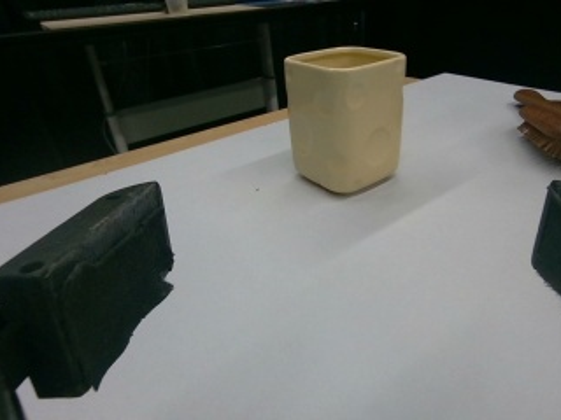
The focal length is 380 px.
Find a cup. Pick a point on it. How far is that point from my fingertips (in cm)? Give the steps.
Where the fingertips would meet: at (342, 193), depth ≈ 10.8 cm
Cup: at (342, 79), depth ≈ 27.9 cm
Forward = object depth − fingertip depth = 27.9 − 10.8 = 17.1 cm
Right of the fingertips ≈ 0.7 cm
Down from the fingertips ≈ -9.1 cm
Total distance = √(forward² + right² + down²) = √(17.1² + 0.7² + (-9.1)²) = 19.4 cm
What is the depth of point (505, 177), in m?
0.360
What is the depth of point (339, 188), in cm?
32.9
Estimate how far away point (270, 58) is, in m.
1.799
